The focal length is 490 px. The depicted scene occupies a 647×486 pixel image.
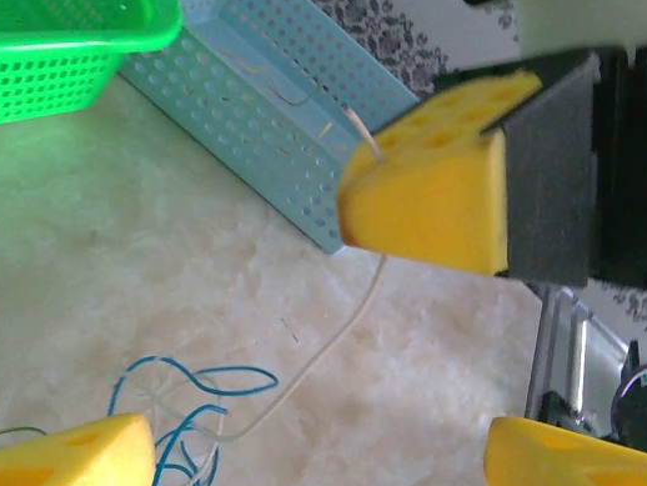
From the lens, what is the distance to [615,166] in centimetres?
13.9

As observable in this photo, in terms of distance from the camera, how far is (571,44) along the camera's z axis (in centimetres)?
15.3

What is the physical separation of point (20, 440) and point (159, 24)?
258mm

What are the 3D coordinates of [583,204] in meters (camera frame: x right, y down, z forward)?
(0.067, -0.010, 0.127)

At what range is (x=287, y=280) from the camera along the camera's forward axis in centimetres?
38.7

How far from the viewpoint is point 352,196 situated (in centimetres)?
11.9

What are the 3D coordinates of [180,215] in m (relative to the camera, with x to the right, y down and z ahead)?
(-0.106, -0.020, 0.364)

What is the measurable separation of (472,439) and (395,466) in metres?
0.094

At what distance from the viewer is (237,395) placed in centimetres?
30.4

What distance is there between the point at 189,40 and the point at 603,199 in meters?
0.322

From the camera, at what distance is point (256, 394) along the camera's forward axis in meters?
0.312

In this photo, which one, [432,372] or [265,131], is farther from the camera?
[432,372]

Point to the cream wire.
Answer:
(317, 357)

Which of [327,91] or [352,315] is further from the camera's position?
[327,91]

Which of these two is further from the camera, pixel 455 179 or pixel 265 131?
pixel 265 131

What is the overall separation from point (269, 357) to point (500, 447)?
10.17 inches

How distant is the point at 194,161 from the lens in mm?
405

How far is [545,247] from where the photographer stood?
122 mm
